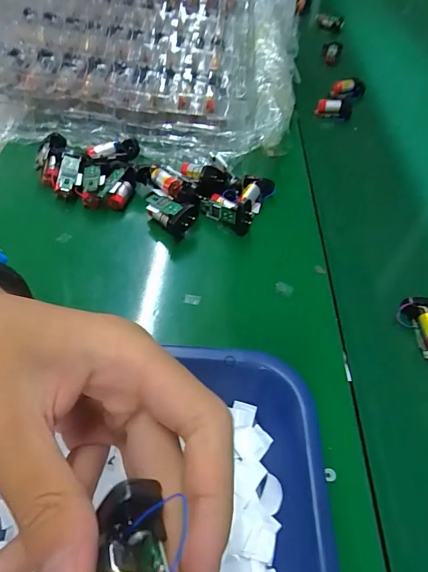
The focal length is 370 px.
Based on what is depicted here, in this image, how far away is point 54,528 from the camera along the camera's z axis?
3.93 inches

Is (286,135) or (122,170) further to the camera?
(286,135)

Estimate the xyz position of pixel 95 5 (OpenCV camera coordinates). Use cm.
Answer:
(-15.6, -37.0, 48.9)

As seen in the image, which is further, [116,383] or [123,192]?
[123,192]

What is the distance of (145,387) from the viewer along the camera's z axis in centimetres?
12.0

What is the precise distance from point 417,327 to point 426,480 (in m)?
0.978

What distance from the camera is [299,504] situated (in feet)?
0.684

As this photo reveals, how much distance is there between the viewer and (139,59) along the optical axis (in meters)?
0.425

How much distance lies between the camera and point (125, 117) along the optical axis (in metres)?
0.386

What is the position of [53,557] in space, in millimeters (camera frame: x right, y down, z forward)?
(-41, 69, 94)

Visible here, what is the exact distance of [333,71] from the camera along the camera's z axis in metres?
0.648

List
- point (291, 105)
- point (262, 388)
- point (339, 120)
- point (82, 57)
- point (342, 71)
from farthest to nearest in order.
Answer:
point (342, 71) > point (339, 120) > point (291, 105) > point (82, 57) > point (262, 388)

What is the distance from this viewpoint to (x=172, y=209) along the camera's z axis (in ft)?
1.103

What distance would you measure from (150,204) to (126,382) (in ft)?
0.829

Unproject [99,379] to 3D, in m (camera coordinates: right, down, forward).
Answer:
(-0.038, 0.031, 0.121)

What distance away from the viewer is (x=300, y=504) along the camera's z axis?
0.209 meters

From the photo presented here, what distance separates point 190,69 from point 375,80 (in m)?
0.470

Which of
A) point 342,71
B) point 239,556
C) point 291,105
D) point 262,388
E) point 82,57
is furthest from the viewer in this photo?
point 342,71

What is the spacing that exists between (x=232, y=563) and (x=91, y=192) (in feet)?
0.986

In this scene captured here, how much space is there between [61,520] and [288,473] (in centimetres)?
15.3

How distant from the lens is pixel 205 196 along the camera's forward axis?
364 millimetres

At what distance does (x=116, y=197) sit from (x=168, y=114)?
4.10 inches
